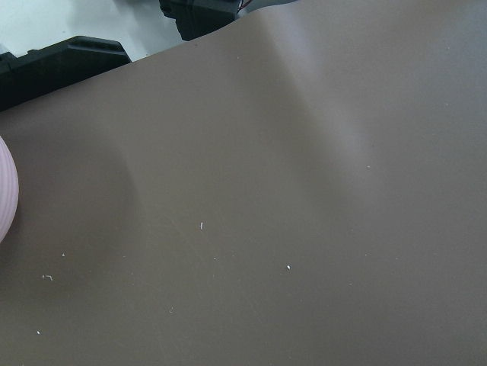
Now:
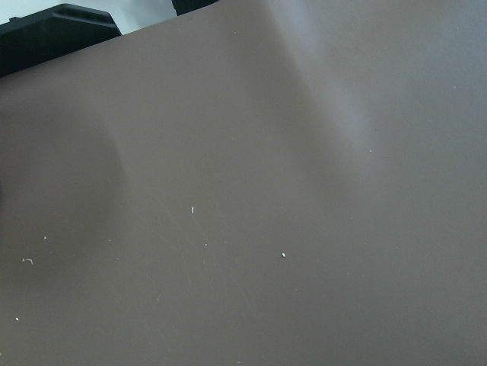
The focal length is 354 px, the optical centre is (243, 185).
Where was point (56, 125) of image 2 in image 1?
[72, 148]
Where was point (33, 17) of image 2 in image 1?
[51, 48]
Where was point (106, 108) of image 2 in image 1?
[118, 131]
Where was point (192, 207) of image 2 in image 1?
[201, 223]
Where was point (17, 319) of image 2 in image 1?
[38, 332]
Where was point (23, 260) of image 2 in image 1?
[43, 277]
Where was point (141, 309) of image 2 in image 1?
[155, 321]
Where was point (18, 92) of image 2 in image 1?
[35, 118]
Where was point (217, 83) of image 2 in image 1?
[222, 105]
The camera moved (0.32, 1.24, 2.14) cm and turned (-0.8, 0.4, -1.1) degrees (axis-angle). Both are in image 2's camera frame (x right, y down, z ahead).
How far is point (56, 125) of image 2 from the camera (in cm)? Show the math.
Match in image 1: (72, 148)
Lens distortion: small
Without the rotation = (72, 148) rotated by (0.8, -0.4, 1.1) degrees = (69, 140)
Parallax in y = 140 − 125 = 15 px
Pixels from centre = 140 − 185 = -45 px
Depth = (focal length × move down − pixels from centre × move ahead) ÷ parallax = (354 × 1.24 − (-45) × 2.14) ÷ 15 = (438.96 − (-96.3)) ÷ 15 = 535.26 ÷ 15 = 35.7 cm
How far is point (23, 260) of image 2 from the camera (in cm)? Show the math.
Match in image 1: (43, 277)
Lens distortion: small
Without the rotation = (43, 277) rotated by (0.8, -0.4, 1.1) degrees = (39, 268)
Parallax in x = 39 − 23 = 16 px
Pixels from centre = 39 − 243 = -204 px
Depth = (focal length × move right − pixels from centre × move ahead) ÷ parallax = (354 × 0.32 − (-204) × 2.14) ÷ 16 = (113.28 − (-436.56)) ÷ 16 = 549.84 ÷ 16 = 34.4 cm
